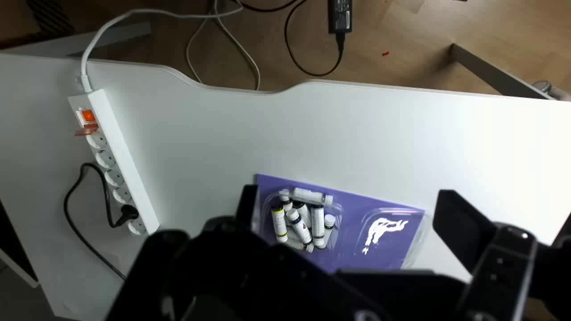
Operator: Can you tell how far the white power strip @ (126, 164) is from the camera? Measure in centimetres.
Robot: Maybe 66.2 cm.
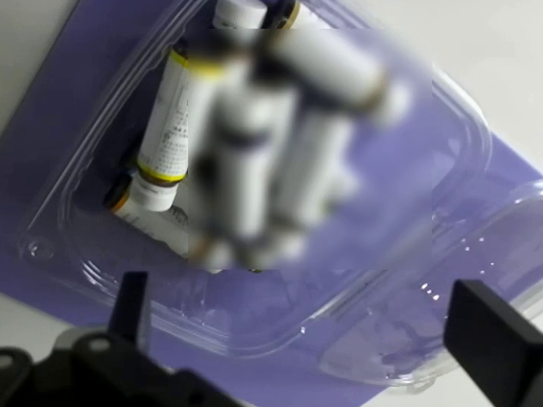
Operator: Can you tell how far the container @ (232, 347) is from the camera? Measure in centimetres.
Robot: Maybe 38.9 cm.
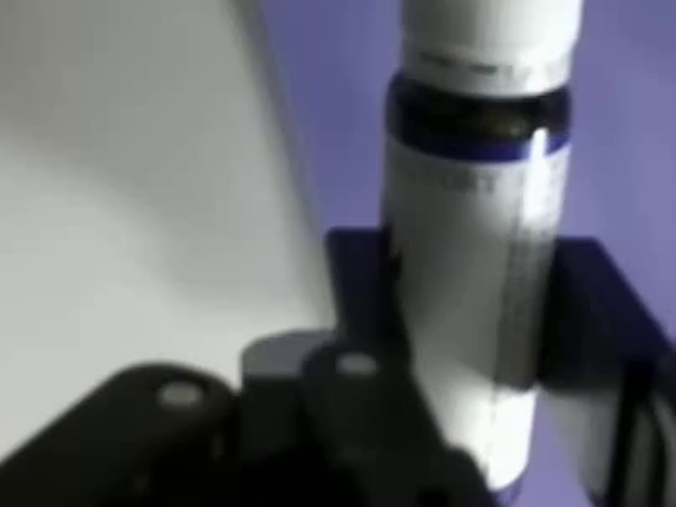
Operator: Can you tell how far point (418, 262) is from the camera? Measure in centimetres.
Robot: Maybe 16.0 cm.
